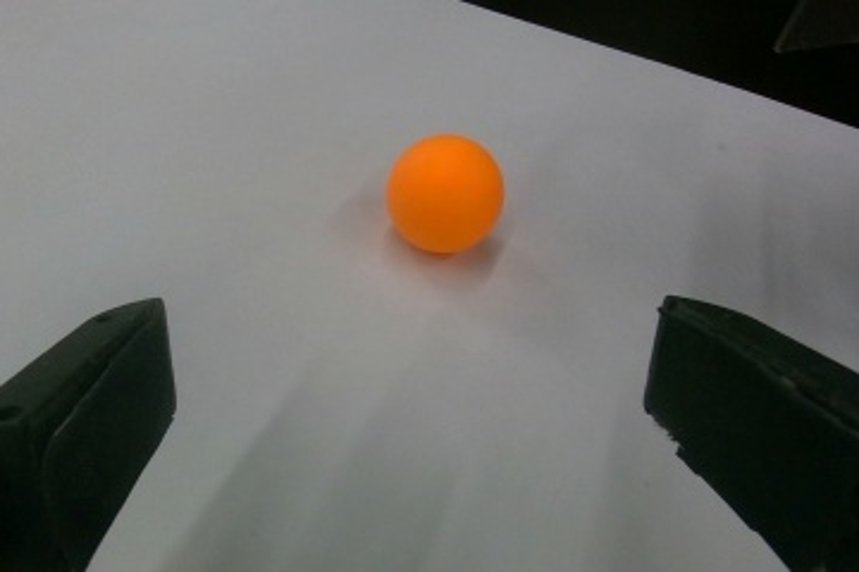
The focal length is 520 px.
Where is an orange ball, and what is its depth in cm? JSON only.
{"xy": [445, 184], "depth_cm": 16.3}
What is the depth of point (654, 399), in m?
0.08
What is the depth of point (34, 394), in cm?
5.7
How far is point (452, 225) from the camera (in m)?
0.17
